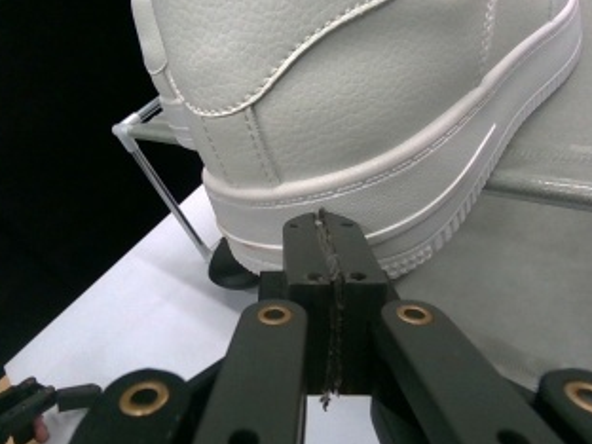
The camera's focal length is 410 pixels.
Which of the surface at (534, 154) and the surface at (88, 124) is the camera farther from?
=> The surface at (88, 124)
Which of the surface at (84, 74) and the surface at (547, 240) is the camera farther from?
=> The surface at (84, 74)
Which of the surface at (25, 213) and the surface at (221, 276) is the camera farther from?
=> The surface at (25, 213)
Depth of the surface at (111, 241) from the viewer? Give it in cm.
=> About 130.9 cm
